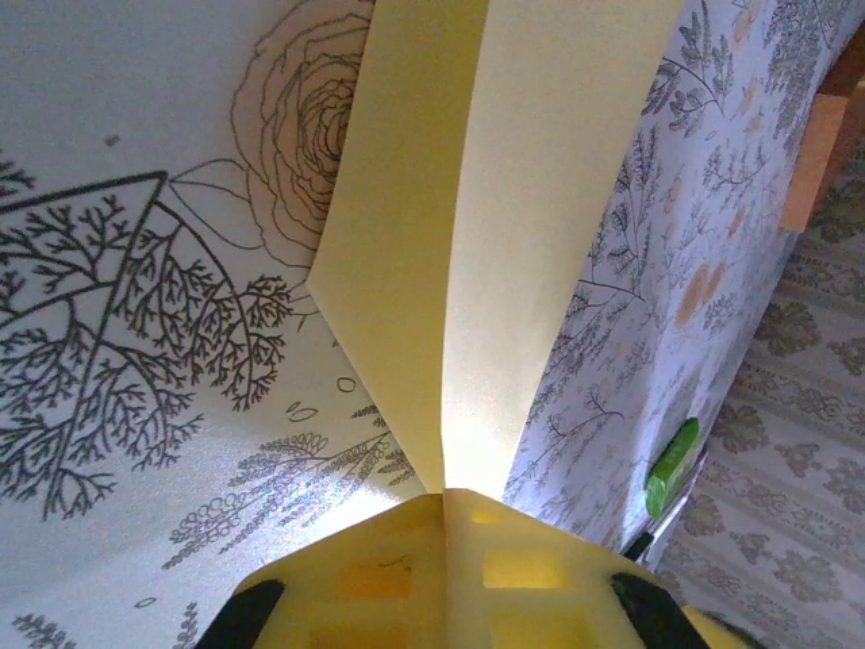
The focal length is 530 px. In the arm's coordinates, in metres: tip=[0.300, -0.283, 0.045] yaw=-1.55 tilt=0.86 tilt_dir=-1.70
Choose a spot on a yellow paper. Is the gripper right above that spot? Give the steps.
Yellow paper: pixel (496, 107)
Going straight down, the gripper lands at: (342, 443)
Error right in the image ≈ 0.030 m
Error up in the image ≈ 0.062 m
Image right, in the arm's axes = (cos(yaw), sin(yaw)) = (cos(-1.55), sin(-1.55)) = (0.021, -1.000)
Image up, in the arm's axes = (-sin(yaw), cos(yaw)) = (1.000, 0.021)
Move = error right × image right + error up × image up = 0.030 × (0.021, -1.000) + 0.062 × (1.000, 0.021) = (0.063, -0.029) m
New position = tip + move = (0.300, -0.283) + (0.063, -0.029) = (0.363, -0.312) m
Distance to move = √(0.063² + (-0.029)²) = 0.069 m
Lined up (within 0.02 m)? 0.069 ≥ 0.02, so no
